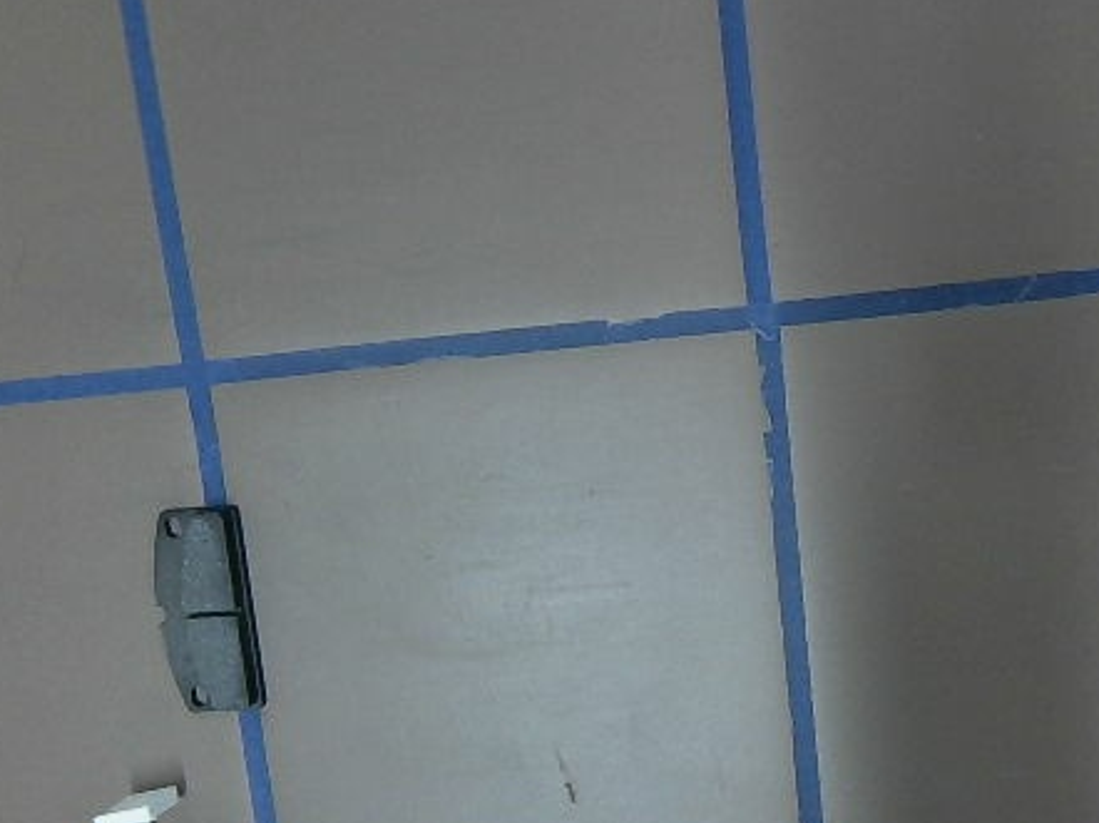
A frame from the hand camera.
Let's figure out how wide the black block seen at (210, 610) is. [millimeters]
39

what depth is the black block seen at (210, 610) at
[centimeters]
49.0

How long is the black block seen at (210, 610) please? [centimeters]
8.9

